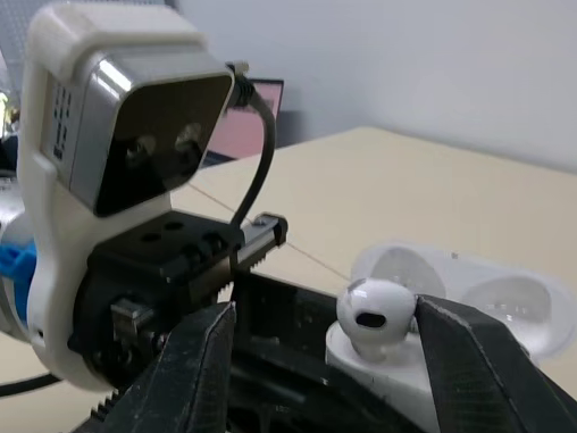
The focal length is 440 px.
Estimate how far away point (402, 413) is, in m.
0.102
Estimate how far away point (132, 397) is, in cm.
6.6
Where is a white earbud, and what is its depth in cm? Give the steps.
Pixel: (375, 308)
Edge pixels: (351, 284), (402, 341)
Size in the image = √((402 − 351)² + (341 − 284)²) = 76 px
True size ≈ 1.7 cm
Distance = focal length × true size ÷ size in the image = 440 × 1.7 ÷ 76 = 9.8 cm
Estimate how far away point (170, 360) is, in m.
0.073
